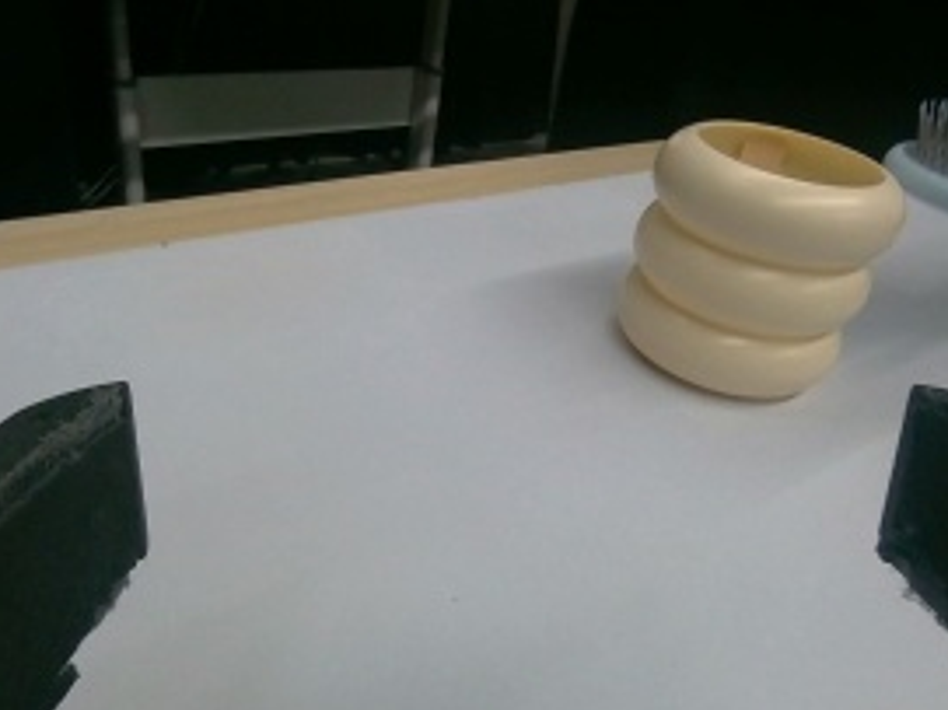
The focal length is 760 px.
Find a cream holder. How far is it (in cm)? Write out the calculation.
Pixel: (771, 218)
Edges: (637, 227), (869, 293)
Size in the image = sqrt((869 - 637)^2 + (293 - 227)^2) = 241 px
Real size ≈ 10.0 cm
Depth = focal length * real size / size in the image = 760 * 10.0 / 241 = 31.5 cm
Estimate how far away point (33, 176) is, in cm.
134.7
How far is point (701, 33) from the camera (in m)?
1.47
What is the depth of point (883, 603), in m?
0.25
